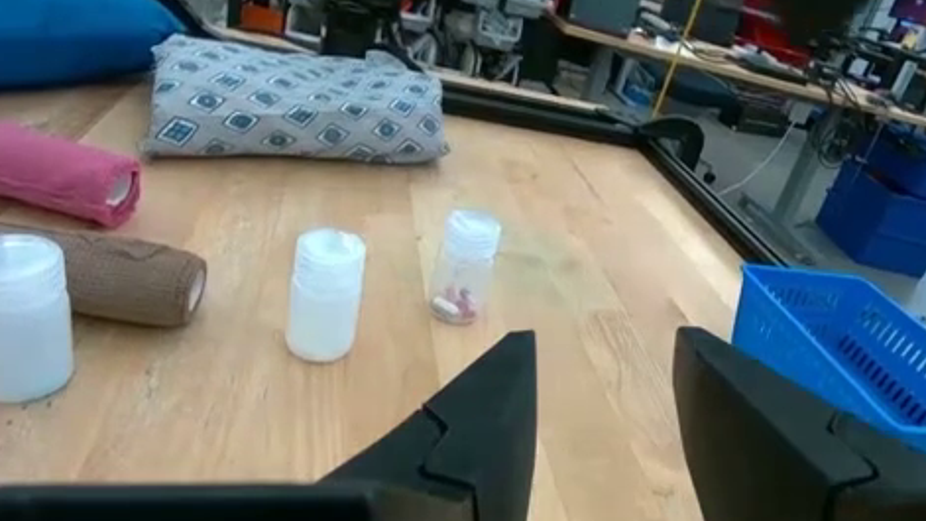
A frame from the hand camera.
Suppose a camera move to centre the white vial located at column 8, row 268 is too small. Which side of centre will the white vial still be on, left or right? left
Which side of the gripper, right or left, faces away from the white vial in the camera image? right
